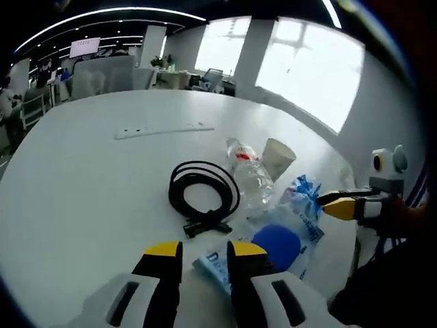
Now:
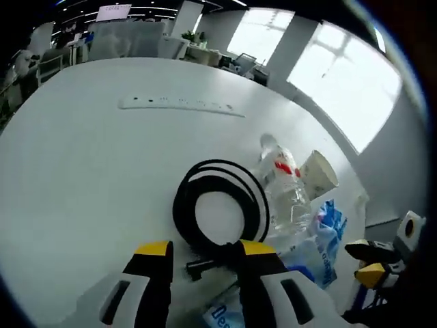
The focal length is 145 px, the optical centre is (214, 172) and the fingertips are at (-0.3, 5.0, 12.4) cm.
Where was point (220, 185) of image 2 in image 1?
[200, 179]
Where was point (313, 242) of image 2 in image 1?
[286, 207]
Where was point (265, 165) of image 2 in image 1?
[231, 159]
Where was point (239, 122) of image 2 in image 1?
[212, 135]
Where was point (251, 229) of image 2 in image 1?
[228, 202]
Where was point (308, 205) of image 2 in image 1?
[269, 177]
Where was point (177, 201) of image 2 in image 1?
[171, 192]
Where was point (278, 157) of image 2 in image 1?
[238, 150]
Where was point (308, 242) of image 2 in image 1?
[282, 207]
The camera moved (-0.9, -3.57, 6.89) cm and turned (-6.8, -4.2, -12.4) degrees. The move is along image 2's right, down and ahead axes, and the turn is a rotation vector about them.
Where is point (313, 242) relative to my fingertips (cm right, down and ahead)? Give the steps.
Match in image 1: (286, 207)
Lens distortion: too large to triangulate
Estimated depth ≈ 15.6 cm
Right of the camera ≈ 14.5 cm
Down from the camera ≈ 10.3 cm
From the fingertips = (right, down, depth) - fingertips = (14.5, 10.3, 15.6) - (-0.3, 5.0, 12.4) = (14.8, 5.3, 3.2) cm
Between the fingers? no
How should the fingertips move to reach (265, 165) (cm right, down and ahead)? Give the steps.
Match in image 1: (231, 159)
Lens distortion: small
Without the rotation = (231, 159) rotated by (6.8, 4.2, 12.4) degrees = (247, 147)
Disparity in x = 247 - 265 = -18 px
Pixels from centre = 247 - 214 = 33 px
Depth = (focal length · move right - pixels from centre · move ahead) / disparity = (145 · (-0.9) - 33 · 6.89) / (-18) = (-130.5 - 227.37) / (-18) = -357.87 / (-18) = 19.9 cm
Right of the camera ≈ 7.4 cm
Down from the camera ≈ -1.0 cm
From the fingertips = (right, down, depth) - fingertips = (7.4, -1.0, 19.9) - (-0.3, 5.0, 12.4) = (7.7, -6.0, 7.5) cm
Between the fingers? no
